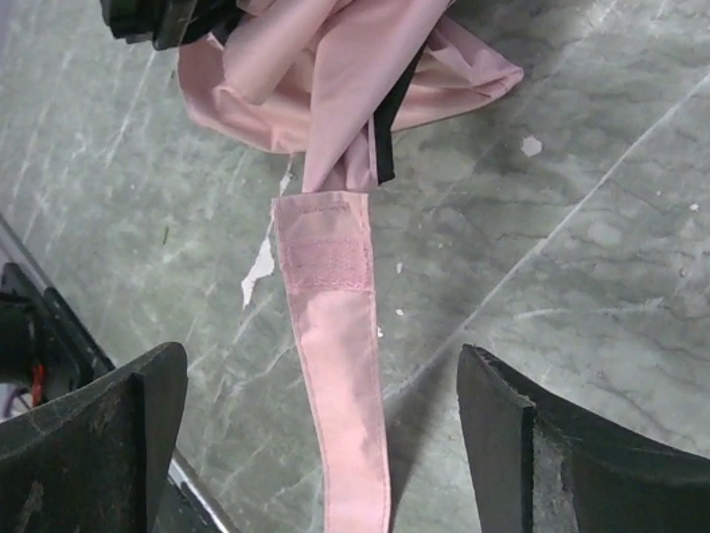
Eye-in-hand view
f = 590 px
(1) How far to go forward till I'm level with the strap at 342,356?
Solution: 2.9 cm in the pointing direction.
